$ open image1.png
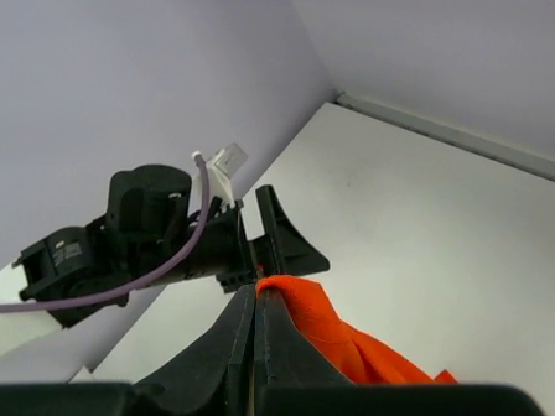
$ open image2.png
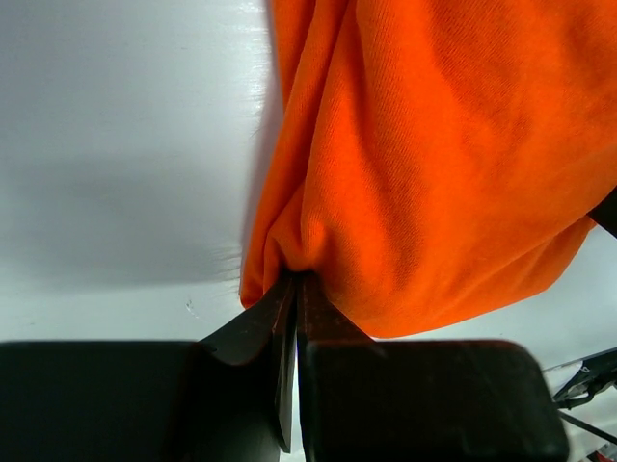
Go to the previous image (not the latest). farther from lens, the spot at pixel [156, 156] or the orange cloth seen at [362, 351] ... the spot at pixel [156, 156]
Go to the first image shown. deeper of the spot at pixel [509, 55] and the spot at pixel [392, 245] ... the spot at pixel [392, 245]
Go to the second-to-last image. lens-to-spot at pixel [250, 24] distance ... 32.6 in
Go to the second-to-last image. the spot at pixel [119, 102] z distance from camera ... 29.4 in
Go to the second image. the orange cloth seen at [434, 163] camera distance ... 4.3 in
